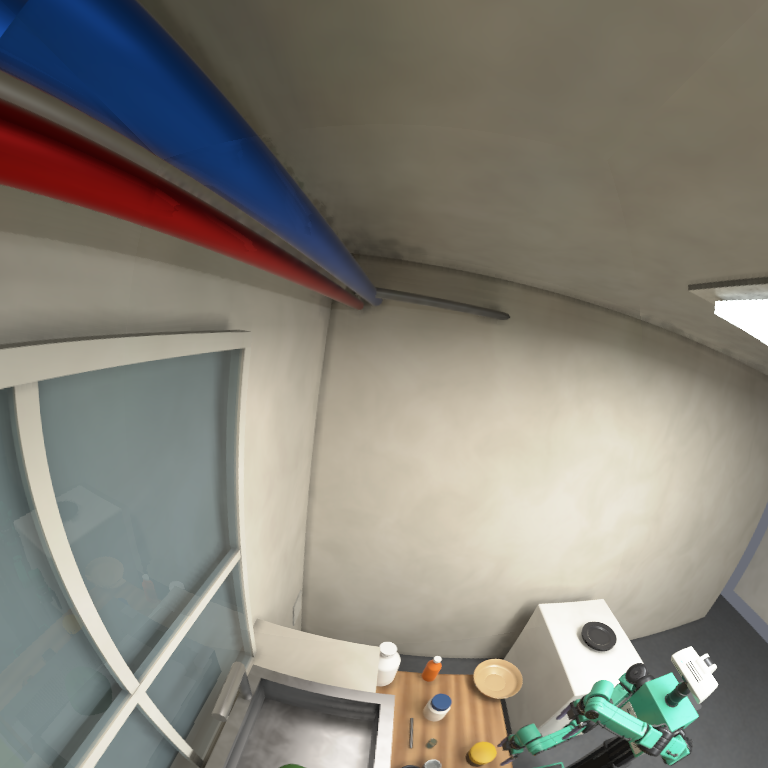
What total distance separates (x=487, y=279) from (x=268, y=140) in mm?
1282

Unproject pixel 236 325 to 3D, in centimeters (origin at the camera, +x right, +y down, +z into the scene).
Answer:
(-35.1, -13.9, 72.5)

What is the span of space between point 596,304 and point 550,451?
0.856 meters

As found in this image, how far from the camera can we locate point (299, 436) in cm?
145.4

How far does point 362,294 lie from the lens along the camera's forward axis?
110.2 centimetres

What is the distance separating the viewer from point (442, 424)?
168.2 cm

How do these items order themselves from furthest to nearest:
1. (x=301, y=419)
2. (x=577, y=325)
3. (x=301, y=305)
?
(x=577, y=325)
(x=301, y=419)
(x=301, y=305)

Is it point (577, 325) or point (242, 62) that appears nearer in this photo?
point (242, 62)

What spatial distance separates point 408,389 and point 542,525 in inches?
47.00

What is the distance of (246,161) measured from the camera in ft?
0.689

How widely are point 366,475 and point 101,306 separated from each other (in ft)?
5.197

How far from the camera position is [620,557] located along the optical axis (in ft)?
5.734

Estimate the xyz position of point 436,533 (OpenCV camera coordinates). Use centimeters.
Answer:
(30.8, 87.6, 178.7)

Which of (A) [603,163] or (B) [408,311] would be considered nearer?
(A) [603,163]

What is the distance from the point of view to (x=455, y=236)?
103.2 centimetres

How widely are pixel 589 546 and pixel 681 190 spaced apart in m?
2.189

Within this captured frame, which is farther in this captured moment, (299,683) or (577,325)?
(577,325)

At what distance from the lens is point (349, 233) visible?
121.0cm

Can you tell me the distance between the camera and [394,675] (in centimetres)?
108.8

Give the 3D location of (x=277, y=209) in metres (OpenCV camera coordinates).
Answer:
(-0.114, -0.187, 0.308)

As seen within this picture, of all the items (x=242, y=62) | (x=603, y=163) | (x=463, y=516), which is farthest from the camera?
(x=463, y=516)

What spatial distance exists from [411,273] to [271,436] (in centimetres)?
102.1

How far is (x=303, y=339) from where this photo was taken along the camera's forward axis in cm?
128.0
